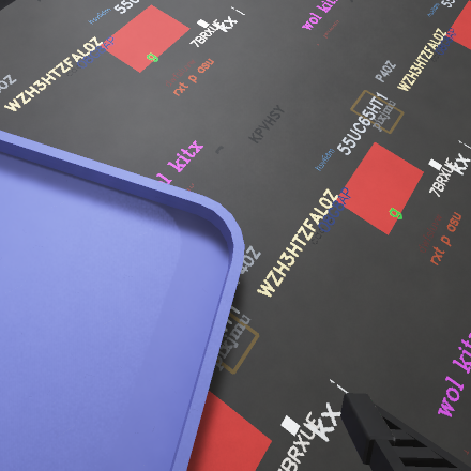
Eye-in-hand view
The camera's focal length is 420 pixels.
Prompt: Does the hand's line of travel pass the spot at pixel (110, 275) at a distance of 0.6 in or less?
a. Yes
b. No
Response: b

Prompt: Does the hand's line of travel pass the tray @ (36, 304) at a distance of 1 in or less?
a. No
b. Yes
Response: a

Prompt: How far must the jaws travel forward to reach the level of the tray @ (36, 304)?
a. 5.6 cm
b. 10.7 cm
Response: b

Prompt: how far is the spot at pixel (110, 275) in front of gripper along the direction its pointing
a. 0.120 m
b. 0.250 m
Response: a

